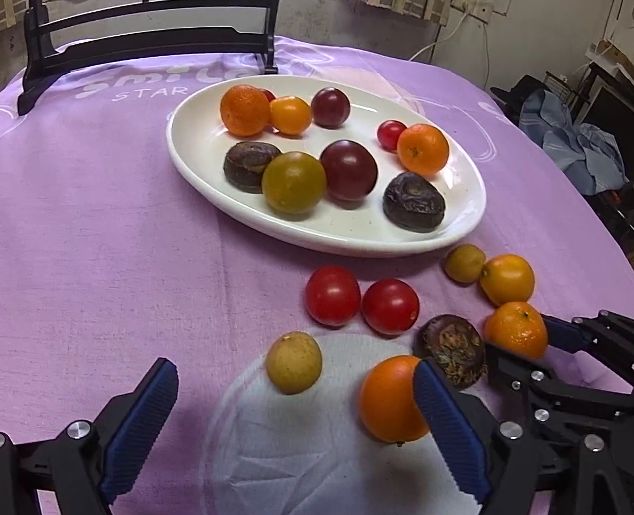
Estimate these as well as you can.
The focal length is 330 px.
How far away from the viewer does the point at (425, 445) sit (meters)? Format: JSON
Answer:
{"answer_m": 0.135}
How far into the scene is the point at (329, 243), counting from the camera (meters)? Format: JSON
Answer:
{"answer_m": 0.160}
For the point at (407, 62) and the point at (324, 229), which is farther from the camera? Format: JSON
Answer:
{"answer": "point at (407, 62)"}
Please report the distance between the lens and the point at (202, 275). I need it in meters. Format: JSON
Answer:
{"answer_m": 0.171}
